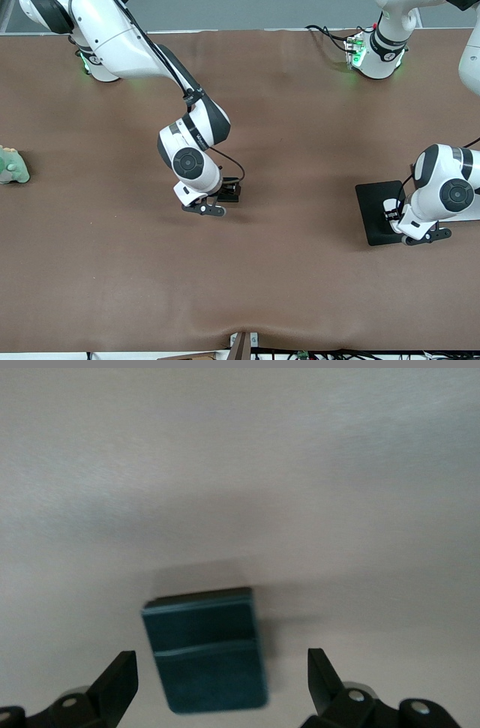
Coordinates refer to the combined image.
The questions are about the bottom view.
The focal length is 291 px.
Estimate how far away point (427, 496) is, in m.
0.16
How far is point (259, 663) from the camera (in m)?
0.18
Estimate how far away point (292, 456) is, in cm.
16.2
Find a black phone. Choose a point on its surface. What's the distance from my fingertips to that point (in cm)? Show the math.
Where the fingertips would meet: at (222, 654), depth ≈ 16.4 cm
Black phone: at (206, 657), depth ≈ 17.9 cm
Ahead = object depth - fingertip depth = 17.9 - 16.4 = 1.5 cm
Right of the fingertips ≈ -1.1 cm
Down from the fingertips ≈ 0.7 cm
Total distance = sqrt(ahead^2 + right^2 + down^2) = sqrt(1.5^2 + (-1.1)^2 + 0.7^2) = 2.0 cm
